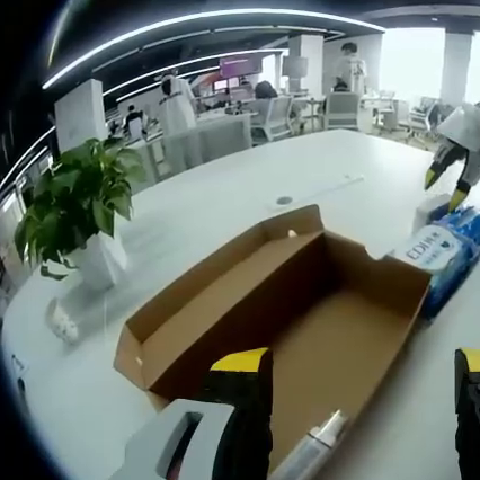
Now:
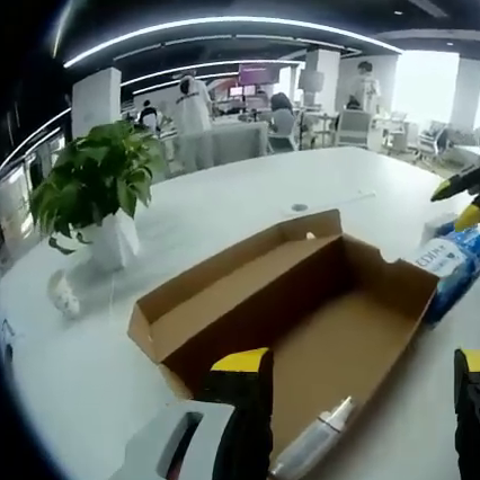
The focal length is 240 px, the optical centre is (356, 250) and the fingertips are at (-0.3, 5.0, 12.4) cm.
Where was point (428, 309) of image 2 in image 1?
[422, 306]
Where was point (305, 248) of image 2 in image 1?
[288, 247]
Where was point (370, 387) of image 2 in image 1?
[363, 395]
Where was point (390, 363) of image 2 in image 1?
[385, 367]
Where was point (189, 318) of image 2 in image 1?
[178, 334]
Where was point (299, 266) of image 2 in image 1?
[282, 268]
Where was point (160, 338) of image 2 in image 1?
[149, 360]
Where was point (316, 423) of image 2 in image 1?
[307, 439]
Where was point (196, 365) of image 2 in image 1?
[186, 384]
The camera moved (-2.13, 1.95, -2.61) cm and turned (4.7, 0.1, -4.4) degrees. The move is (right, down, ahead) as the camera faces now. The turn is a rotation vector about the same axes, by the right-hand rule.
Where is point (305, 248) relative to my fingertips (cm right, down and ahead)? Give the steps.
Match in image 1: (288, 247)
Lens distortion: too large to triangulate
Depth by eye ~ 33.0 cm
Right of the camera = (x - centre x) * depth / focal length = (305 - 356) * 33.0 / 240 = -7.0 cm
Down from the camera = (y - centre y) * depth / focal length = (248 - 250) * 33.0 / 240 = -0.3 cm
From the fingertips = (right, down, depth) - fingertips = (-7.0, -0.3, 33.0) - (-0.3, 5.0, 12.4) = (-6.7, -5.3, 20.6) cm
Between the fingers? no
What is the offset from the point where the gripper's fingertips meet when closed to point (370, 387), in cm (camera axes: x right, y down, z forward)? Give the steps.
Match in image 1: (363, 395)
Lens distortion: too large to triangulate
Depth by eye ~ 24.1 cm
Right of the camera ~ 1.5 cm
Down from the camera ~ 15.6 cm
From the fingertips = (right, down, depth) - fingertips = (1.5, 15.6, 24.1) - (-0.3, 5.0, 12.4) = (1.8, 10.6, 11.7) cm
Between the fingers? no
